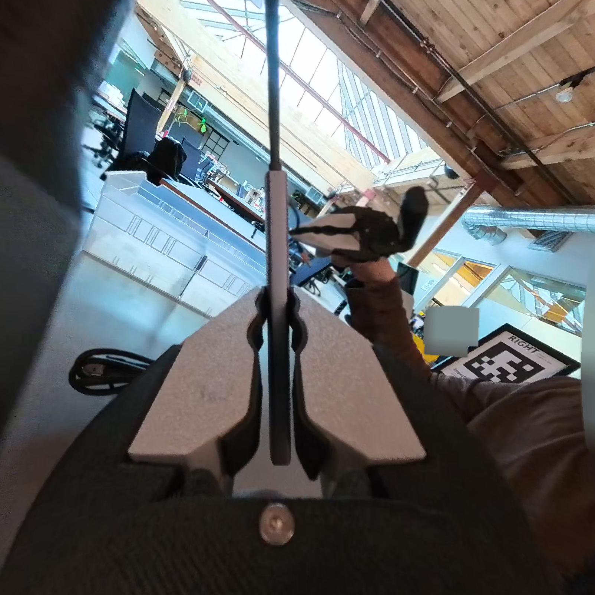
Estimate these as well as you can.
Determine whether the black-and-white marker board at (501, 364) is located at a distance greater than 400 millimetres from the camera. Write 1 for yes and 0 for no. -> 1
Judging from the image, how far is the hub at (277, 229) from the grey table at (116, 326)? -> Estimated: 250 millimetres.
Can you tell how far the hub at (277, 229) is from the camera? -> Maybe 113 millimetres.
Find the real distance, not the image one, between the black-and-white marker board at (501, 364) and the point at (414, 60). -> Around 4088 millimetres, point to point.
